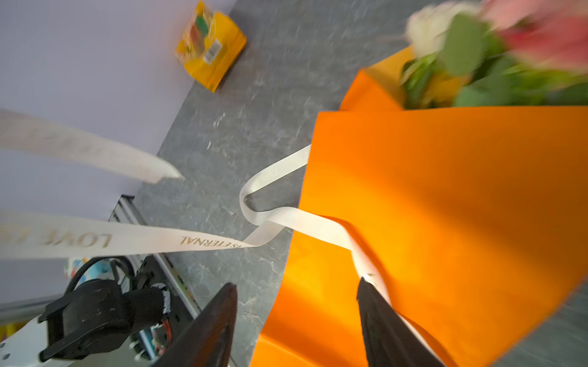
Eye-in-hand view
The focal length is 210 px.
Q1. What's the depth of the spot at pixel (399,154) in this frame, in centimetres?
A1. The camera is 22.9 centimetres from the spot at pixel (399,154).

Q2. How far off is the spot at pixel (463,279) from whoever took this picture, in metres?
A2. Estimated at 0.194 metres.

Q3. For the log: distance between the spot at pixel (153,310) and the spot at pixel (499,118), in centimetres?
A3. I'd say 52.5 centimetres.

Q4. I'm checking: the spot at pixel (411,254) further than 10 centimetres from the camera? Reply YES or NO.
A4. YES

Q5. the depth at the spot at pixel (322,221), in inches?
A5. 10.2 inches.

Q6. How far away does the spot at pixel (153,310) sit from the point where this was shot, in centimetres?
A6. It's about 34.9 centimetres away.

